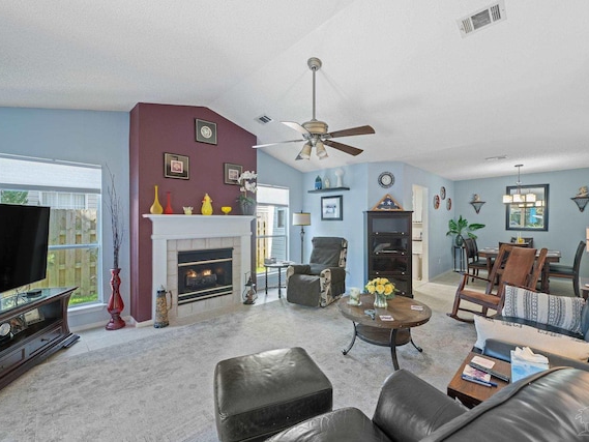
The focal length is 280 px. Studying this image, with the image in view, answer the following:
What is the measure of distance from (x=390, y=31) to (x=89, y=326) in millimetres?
4693

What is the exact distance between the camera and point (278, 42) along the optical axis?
2606 mm

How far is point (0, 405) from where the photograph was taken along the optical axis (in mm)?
2121

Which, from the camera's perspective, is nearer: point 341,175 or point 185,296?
point 185,296

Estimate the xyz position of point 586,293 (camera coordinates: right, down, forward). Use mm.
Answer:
(3801, 944, 3498)

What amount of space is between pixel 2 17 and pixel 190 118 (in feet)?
7.38

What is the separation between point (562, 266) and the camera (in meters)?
4.95

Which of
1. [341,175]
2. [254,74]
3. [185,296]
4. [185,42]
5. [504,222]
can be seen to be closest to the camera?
[185,42]

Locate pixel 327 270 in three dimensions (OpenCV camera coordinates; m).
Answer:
(0.52, 0.77, 4.28)

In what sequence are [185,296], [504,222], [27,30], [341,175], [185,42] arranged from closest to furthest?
[27,30] → [185,42] → [185,296] → [341,175] → [504,222]

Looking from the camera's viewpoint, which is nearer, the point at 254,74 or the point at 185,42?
the point at 185,42

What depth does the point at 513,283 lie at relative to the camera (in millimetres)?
3450

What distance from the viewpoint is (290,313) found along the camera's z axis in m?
4.06

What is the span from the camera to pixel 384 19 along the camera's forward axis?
2302 millimetres

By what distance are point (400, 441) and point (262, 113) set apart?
3.90 metres

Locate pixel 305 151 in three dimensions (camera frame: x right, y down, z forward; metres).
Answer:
(0.12, -0.70, 2.81)

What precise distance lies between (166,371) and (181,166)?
2.61m

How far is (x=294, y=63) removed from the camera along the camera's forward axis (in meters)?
2.93

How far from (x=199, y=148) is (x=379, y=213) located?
3.20m

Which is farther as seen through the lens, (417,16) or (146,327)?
(146,327)

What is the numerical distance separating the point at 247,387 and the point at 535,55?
349 centimetres

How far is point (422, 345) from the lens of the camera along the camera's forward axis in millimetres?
2975

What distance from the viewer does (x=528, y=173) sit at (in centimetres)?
650
